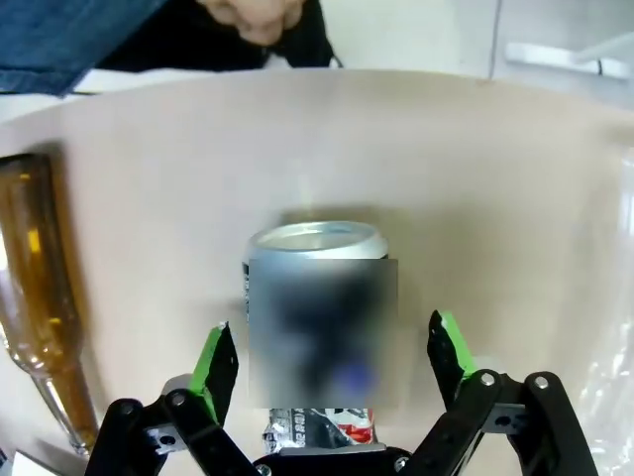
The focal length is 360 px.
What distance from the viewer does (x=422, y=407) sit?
16.7cm

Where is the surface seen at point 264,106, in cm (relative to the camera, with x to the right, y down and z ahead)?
(-2.2, -5.7, 14.2)

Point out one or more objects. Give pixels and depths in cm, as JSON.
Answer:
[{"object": "dark can", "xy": [314, 243], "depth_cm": 11.1}]

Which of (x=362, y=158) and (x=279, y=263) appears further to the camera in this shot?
(x=362, y=158)

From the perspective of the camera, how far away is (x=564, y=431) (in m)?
0.07

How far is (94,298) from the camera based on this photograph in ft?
0.59

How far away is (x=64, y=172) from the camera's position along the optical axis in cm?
16.4

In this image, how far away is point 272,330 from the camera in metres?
0.11

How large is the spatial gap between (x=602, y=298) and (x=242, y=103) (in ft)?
0.64

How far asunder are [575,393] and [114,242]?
0.26 meters

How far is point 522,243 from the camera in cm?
14.0

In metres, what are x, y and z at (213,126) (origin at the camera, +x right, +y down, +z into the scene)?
(-0.045, -0.051, 0.147)

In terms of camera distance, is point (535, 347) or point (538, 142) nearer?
point (538, 142)

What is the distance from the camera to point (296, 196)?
150 mm

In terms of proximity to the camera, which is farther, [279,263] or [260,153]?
[260,153]

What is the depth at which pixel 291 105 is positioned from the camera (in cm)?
14.0

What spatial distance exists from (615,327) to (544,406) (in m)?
0.11

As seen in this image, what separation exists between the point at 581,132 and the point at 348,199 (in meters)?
0.11
